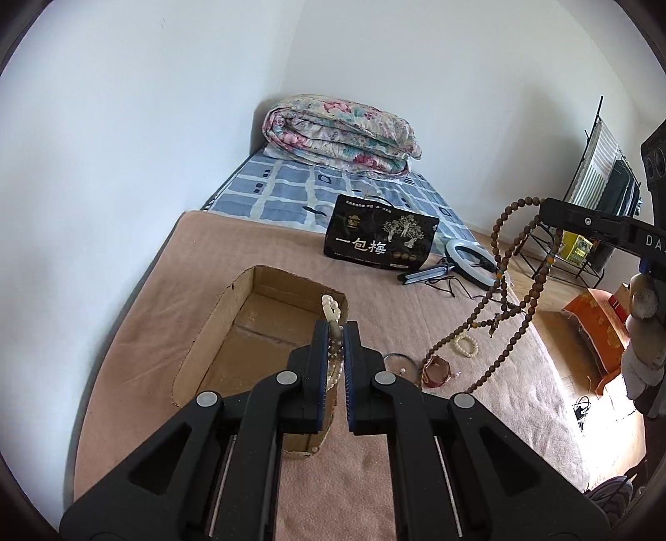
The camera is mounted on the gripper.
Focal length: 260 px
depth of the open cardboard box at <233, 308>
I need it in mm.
The open cardboard box at <233, 308> lies at roughly 367 mm from the camera.
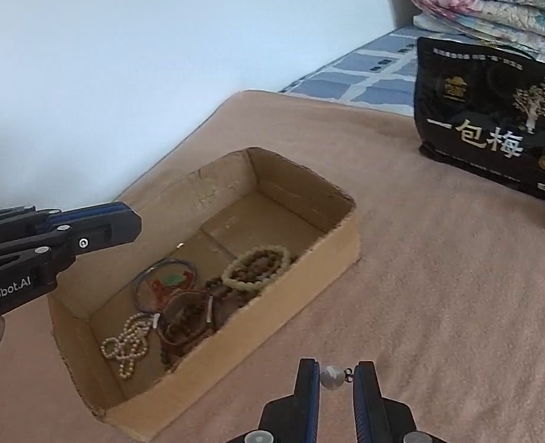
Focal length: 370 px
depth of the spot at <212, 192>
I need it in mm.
The spot at <212, 192> lies at roughly 393 mm from the camera.
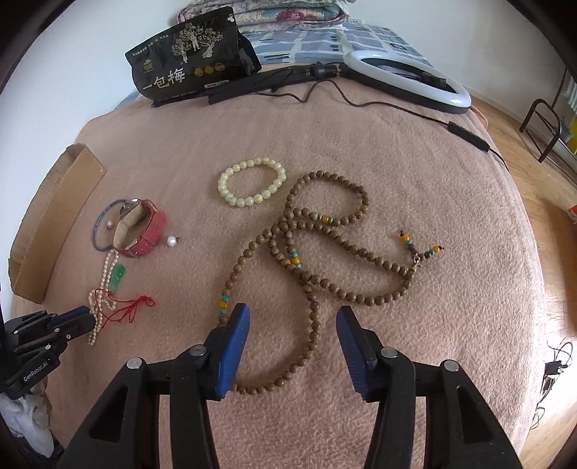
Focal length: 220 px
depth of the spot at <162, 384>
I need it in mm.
The spot at <162, 384> lies at roughly 60 mm from the camera.
